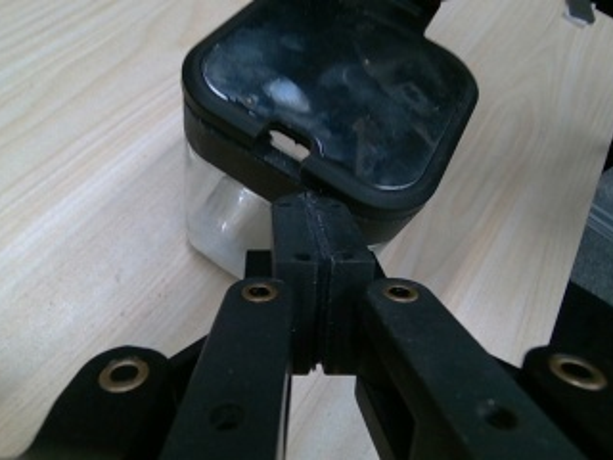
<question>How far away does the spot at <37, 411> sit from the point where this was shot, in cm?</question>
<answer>13.4 cm</answer>
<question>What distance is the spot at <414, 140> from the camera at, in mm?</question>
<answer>111 mm</answer>
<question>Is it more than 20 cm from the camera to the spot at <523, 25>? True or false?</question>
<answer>True</answer>
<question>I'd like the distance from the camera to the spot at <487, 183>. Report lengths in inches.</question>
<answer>9.4 in</answer>
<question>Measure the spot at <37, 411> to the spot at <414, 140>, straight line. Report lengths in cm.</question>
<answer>14.8 cm</answer>
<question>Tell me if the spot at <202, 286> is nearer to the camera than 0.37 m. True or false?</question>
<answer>True</answer>
